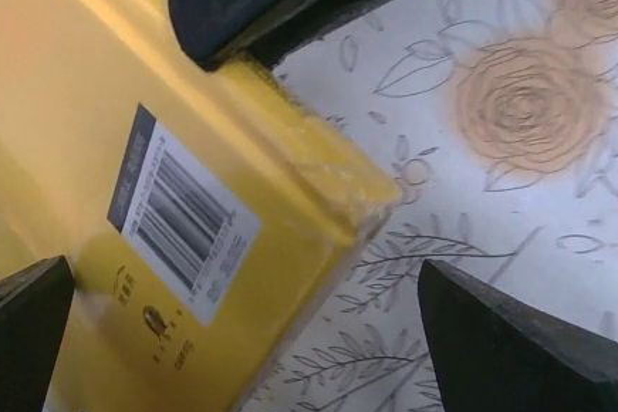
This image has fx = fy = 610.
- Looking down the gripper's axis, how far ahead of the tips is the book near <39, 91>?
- 0.7 in.
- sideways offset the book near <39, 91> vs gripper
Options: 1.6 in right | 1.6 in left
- 1.6 in left
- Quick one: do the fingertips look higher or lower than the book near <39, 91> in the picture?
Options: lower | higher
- lower
